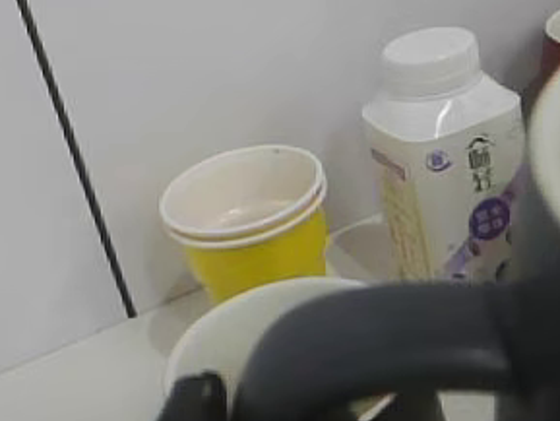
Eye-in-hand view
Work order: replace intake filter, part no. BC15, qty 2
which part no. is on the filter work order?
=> Part no. BC15
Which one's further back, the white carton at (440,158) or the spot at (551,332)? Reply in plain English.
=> Between the spot at (551,332) and the white carton at (440,158), the one that lies farther from the camera is the white carton at (440,158).
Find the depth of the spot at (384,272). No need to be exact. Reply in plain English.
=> The camera is separated from the spot at (384,272) by 479 millimeters.
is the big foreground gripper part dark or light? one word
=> Dark
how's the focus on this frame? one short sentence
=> It's a bit soft overall, and the nearest parts are blurry.
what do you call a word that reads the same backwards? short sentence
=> It's called a palindrome.
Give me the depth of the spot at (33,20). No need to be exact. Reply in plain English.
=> The picture puts the spot at (33,20) at a depth of 415 millimeters.
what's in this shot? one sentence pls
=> A dark gripper part is in front of a pale surface holding stacked yellow cups, a whitish cup and a white bottle with purple markings.
